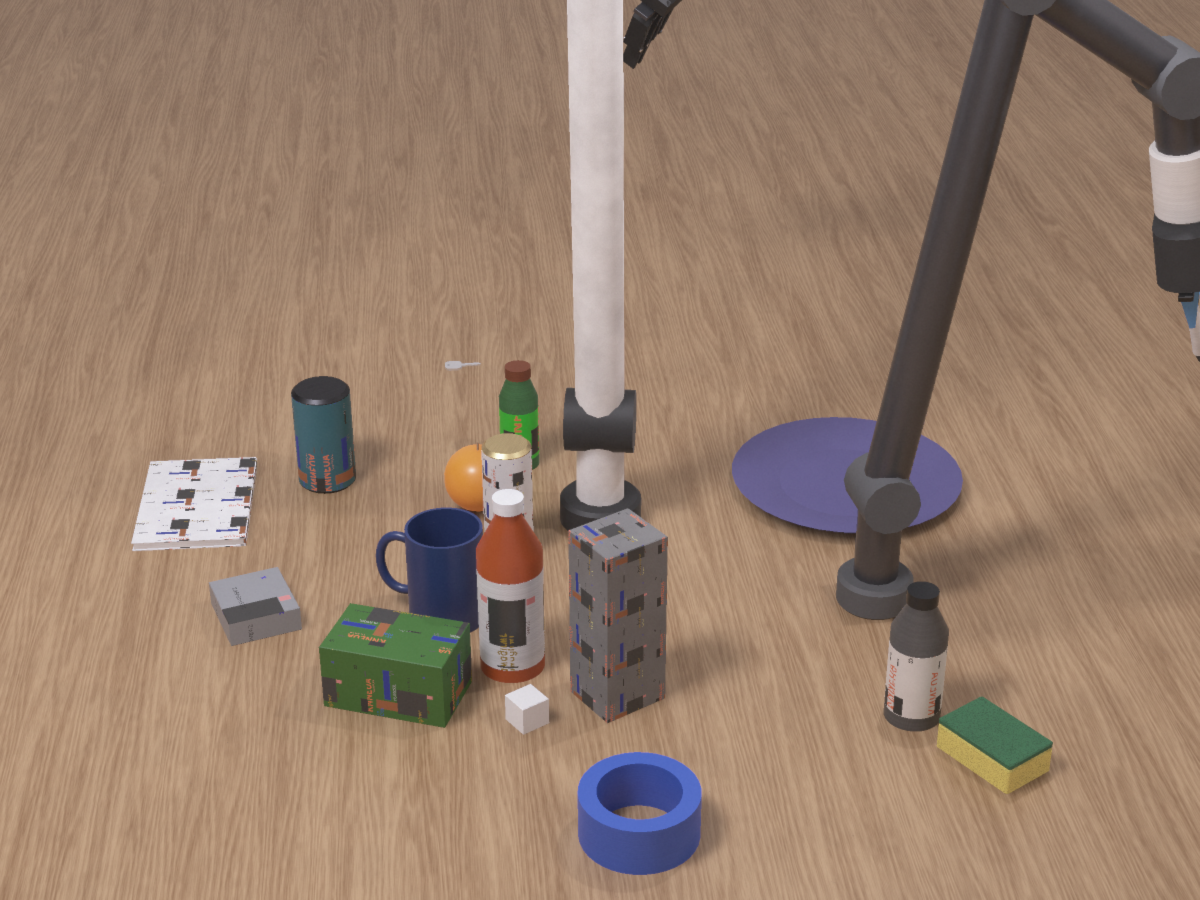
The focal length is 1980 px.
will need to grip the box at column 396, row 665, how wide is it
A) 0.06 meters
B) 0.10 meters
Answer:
B)
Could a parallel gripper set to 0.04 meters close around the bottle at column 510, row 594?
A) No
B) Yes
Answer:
A)
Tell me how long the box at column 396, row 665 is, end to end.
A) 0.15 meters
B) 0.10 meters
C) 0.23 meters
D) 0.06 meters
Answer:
A)
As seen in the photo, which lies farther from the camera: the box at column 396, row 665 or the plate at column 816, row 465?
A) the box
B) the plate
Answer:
B)
